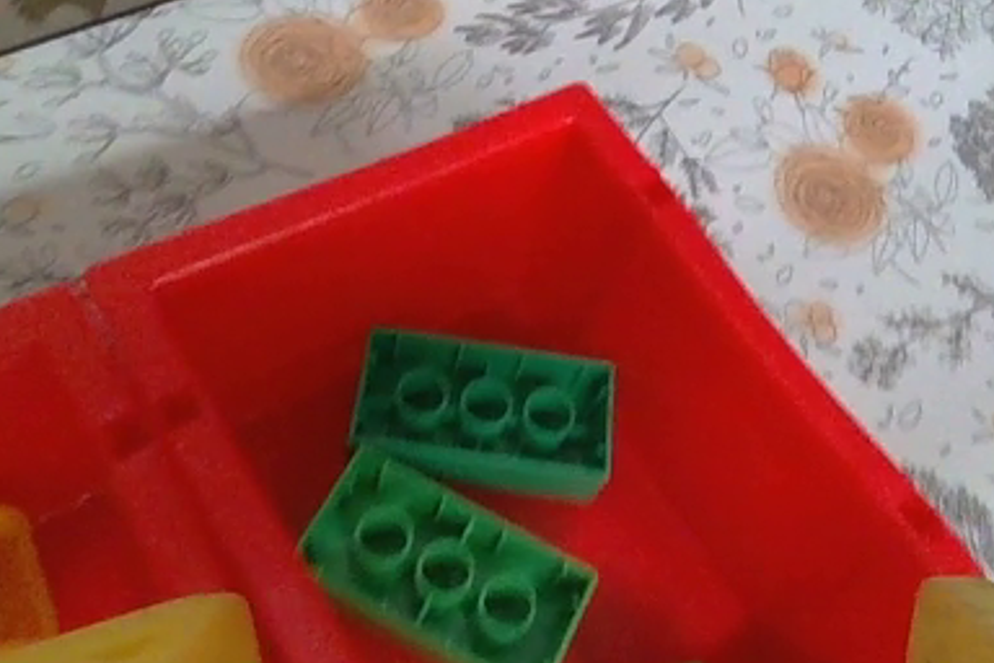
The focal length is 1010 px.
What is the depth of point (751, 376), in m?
0.217
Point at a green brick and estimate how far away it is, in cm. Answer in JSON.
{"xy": [485, 596], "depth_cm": 22.6}
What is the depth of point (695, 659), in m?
0.251
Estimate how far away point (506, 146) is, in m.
0.227
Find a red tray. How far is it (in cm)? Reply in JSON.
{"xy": [161, 410], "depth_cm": 17.8}
